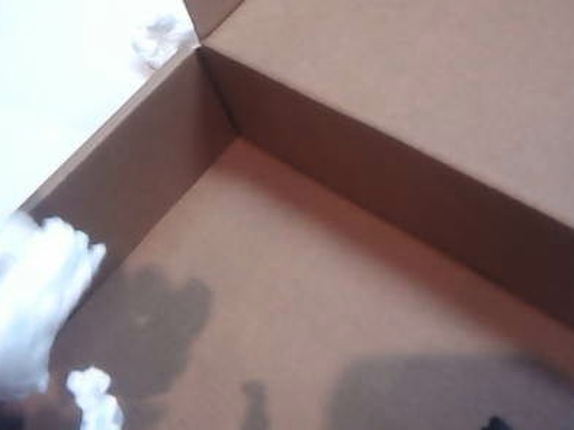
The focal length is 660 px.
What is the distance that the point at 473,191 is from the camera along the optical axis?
21.0cm

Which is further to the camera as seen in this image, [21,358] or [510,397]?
[510,397]

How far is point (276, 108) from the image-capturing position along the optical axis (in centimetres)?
25.9

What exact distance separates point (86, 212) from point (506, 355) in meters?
0.167

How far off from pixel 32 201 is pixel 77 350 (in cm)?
6.9

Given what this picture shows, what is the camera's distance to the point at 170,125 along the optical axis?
274 millimetres

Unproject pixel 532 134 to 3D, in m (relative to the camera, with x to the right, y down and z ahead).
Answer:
(0.078, -0.026, 0.207)

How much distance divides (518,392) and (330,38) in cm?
14.3

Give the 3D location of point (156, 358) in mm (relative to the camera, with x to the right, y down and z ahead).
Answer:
(-52, 56, 266)

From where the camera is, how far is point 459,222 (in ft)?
0.758

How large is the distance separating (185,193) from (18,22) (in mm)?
176

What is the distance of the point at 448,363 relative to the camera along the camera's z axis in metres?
0.238

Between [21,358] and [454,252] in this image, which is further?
[454,252]

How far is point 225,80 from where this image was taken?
272mm

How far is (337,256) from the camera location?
0.878 feet

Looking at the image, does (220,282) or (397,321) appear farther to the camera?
(220,282)

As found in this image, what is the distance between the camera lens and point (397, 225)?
10.47 inches
